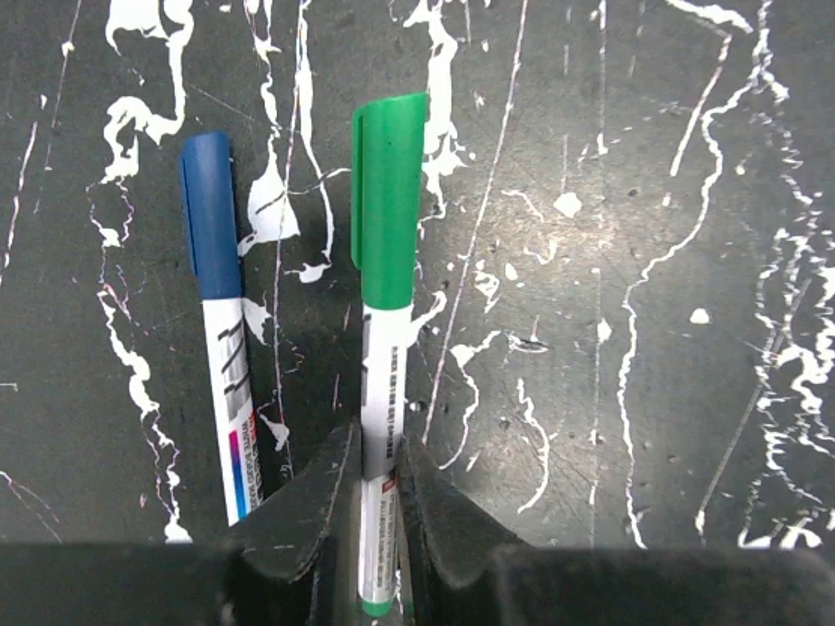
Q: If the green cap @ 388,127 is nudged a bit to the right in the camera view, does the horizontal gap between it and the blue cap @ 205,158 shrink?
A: no
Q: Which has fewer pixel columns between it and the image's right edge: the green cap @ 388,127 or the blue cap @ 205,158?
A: the green cap
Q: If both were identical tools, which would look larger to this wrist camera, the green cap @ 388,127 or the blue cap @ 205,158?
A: the green cap
